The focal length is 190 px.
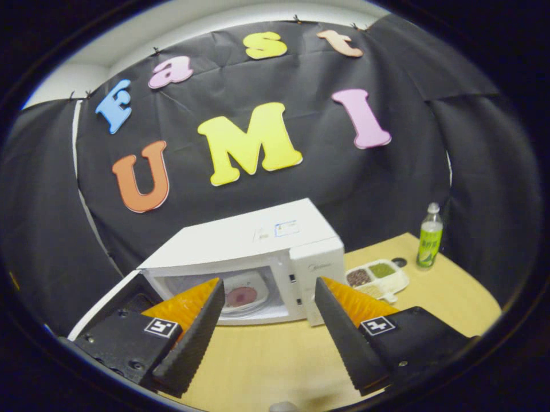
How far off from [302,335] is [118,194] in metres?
0.910

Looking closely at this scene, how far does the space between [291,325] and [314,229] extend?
27.7 centimetres

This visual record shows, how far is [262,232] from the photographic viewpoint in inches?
15.03

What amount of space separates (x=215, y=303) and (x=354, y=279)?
0.457 meters

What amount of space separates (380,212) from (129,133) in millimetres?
1131

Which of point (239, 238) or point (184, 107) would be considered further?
point (184, 107)

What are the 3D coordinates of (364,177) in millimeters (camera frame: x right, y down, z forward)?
(353, -127, 648)

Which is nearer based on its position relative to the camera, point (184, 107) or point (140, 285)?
point (140, 285)

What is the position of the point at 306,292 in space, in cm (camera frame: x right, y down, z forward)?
(5.6, 16.6, 27.5)

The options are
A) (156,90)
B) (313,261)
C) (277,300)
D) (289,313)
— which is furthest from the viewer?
(156,90)

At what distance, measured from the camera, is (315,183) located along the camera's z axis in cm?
66.2

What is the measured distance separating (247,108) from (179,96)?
32.4 cm

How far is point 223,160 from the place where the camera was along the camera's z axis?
0.661 meters

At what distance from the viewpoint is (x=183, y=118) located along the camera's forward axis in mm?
610

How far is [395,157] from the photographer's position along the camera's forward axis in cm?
62.2

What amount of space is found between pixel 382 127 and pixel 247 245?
2.402 ft

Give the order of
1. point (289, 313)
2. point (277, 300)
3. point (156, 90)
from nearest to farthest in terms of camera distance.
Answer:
point (289, 313), point (277, 300), point (156, 90)

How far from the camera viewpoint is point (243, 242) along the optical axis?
0.347 m

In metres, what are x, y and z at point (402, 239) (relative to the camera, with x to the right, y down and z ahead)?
(0.490, 0.139, 0.561)

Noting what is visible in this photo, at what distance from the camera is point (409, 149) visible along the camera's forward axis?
1.996 ft

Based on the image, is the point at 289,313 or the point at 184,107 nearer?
the point at 289,313

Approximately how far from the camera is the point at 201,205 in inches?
26.31

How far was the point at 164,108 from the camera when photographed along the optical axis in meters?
0.572
